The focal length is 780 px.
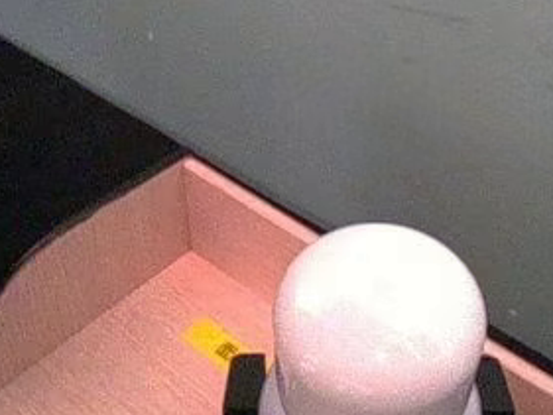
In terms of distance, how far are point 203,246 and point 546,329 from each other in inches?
7.73

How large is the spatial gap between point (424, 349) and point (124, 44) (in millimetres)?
482

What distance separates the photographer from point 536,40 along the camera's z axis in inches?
12.81

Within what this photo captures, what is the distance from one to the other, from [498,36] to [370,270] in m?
0.246

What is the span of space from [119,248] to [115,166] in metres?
0.228

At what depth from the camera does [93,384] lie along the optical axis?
0.319 meters

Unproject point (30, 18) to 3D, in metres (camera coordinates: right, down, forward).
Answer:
(-0.200, -0.155, 0.636)

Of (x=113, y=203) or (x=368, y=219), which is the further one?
(x=368, y=219)

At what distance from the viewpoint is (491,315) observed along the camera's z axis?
17.55 inches

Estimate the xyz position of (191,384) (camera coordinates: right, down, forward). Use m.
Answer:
(-0.033, 0.070, 0.318)

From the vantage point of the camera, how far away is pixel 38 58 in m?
0.660

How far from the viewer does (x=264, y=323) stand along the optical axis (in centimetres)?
33.9

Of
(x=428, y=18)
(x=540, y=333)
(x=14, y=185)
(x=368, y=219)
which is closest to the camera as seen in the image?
(x=428, y=18)

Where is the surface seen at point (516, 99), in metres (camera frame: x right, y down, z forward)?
(0.111, -0.050, 0.350)

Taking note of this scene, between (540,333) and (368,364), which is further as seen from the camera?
(540,333)

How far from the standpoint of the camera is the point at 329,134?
45.7 cm

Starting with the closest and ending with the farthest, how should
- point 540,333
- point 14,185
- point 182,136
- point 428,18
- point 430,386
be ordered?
point 430,386, point 428,18, point 540,333, point 14,185, point 182,136

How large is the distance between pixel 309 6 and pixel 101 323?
0.194 m

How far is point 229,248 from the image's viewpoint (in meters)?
0.345

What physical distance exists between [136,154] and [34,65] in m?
0.149

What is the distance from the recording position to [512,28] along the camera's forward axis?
330 mm

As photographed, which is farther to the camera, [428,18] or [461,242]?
[461,242]

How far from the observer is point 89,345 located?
13.07 inches
